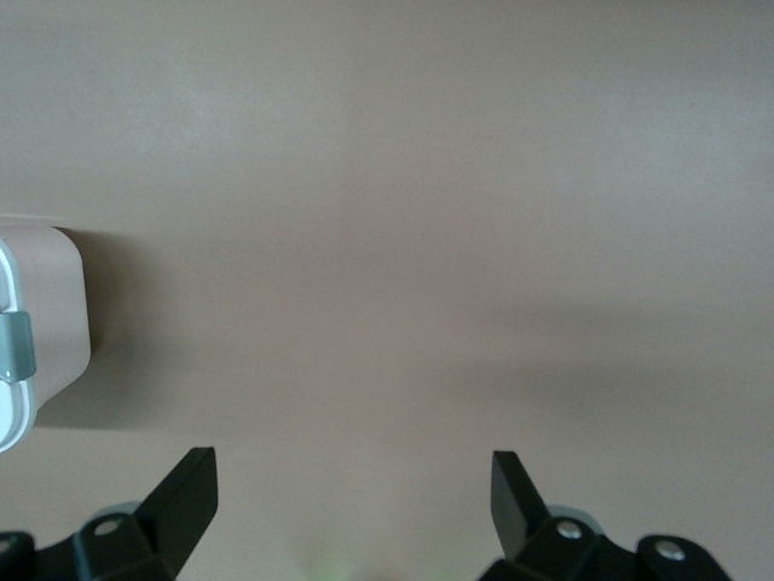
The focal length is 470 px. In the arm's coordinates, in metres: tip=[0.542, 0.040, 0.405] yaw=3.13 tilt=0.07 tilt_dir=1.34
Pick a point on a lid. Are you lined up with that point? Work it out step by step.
Lid: at (17, 351)
Where the gripper would land: (382, 279)
Gap right in the picture: about -0.332 m
Gap up in the picture: about -0.040 m
Picture right, in the arm's axes = (cos(yaw), sin(yaw)) = (cos(3.13), sin(3.13)) = (-1.000, 0.012)
Picture up, in the arm's axes = (-sin(yaw), cos(yaw)) = (-0.012, -1.000)
Move = gap right * picture right + gap up * picture up = -0.332 * (-1.000, 0.012) + (-0.040) * (-0.012, -1.000) = (0.332, 0.036) m
New position = tip + move = (0.542, 0.040) + (0.332, 0.036) = (0.874, 0.076) m
Distance to move = sqrt(0.332^2 + 0.036^2) = 0.334 m
Lined up (within 0.02 m)? 0.334 >= 0.02, so no
